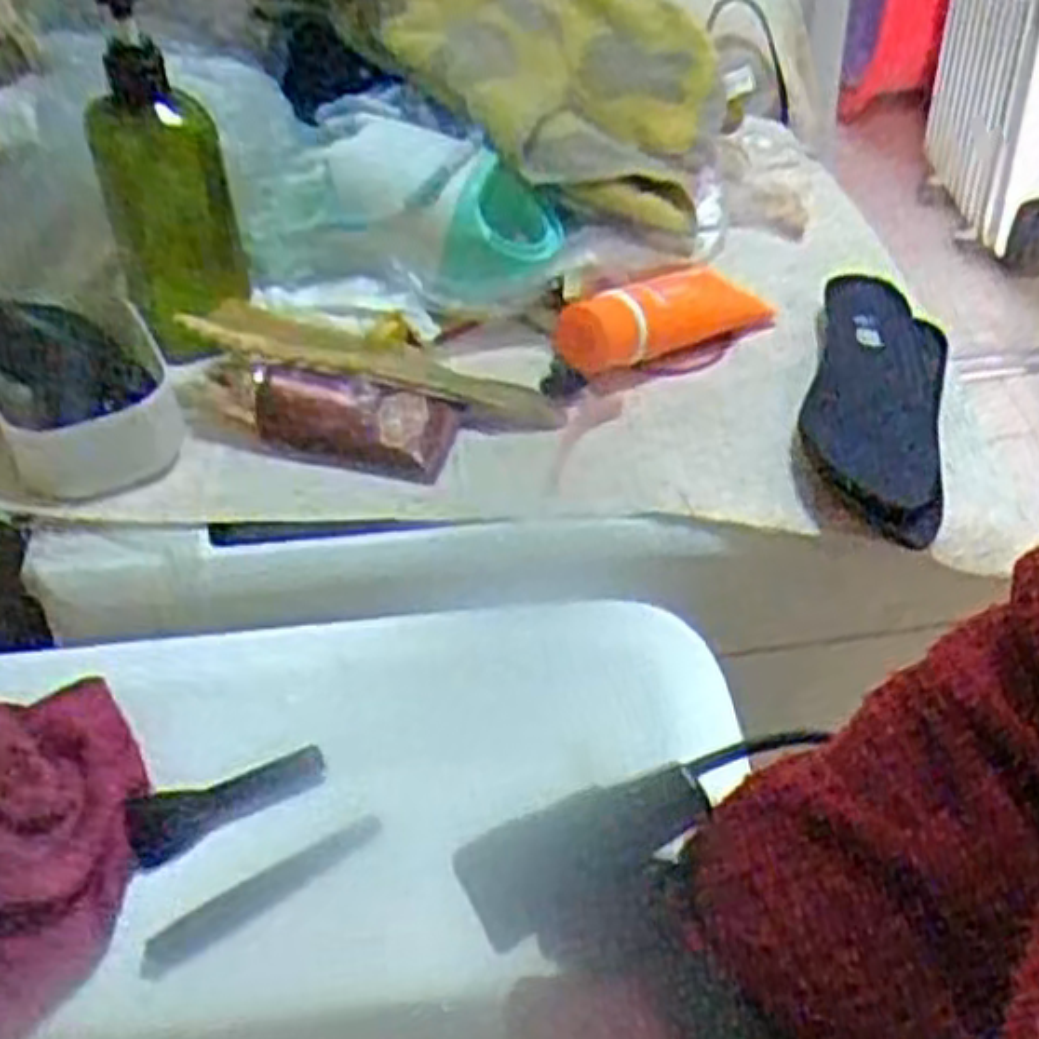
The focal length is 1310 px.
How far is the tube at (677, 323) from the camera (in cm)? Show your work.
Edges: (554, 352), (756, 294)
Physical span ≈ 11.4 cm
Apparent span = √((756 - 554)² + (352 - 294)²) = 210 px
Distance from the camera = focal length × physical span / apparent span = 1310 × 11.4 / 210 = 71.1 cm
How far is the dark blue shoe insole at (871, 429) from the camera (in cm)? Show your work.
Edges: (878, 276), (871, 528)
Physical span ≈ 13.7 cm
Apparent span = √((878 - 871)² + (528 - 276)²) = 252 px
Distance from the camera = focal length × physical span / apparent span = 1310 × 13.7 / 252 = 71.2 cm
